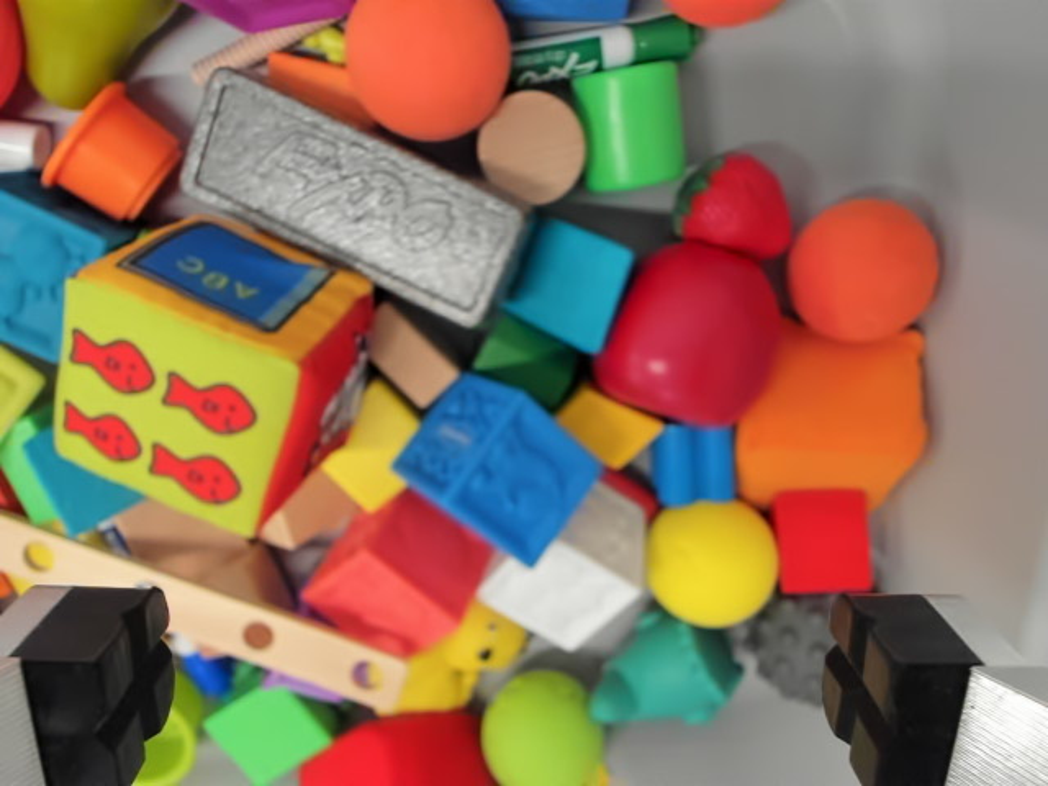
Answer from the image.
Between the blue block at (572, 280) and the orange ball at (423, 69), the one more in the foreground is the orange ball.
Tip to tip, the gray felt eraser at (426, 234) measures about 129 millimeters.
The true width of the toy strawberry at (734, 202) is 48 millimeters.
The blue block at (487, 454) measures 74 millimeters across.
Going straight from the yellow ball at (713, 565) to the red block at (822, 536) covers 56 millimeters.
